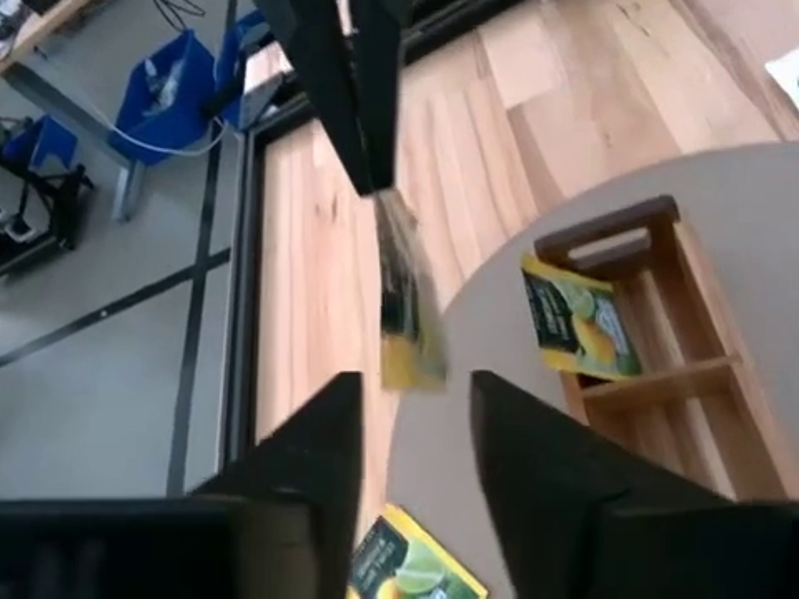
- Horizontally, is the gripper on the left of the tray at pixel (666, 316)? Return JSON.
- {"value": true}
- quick one: does the packet at pixel (403, 316) move right or left to get to the tray at pixel (666, 316)? Return JSON.
- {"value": "right"}
- To get the packet at pixel (403, 316) over to the tray at pixel (666, 316), would it have to move closer to the camera or farther from the camera? Return JSON.
- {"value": "farther"}
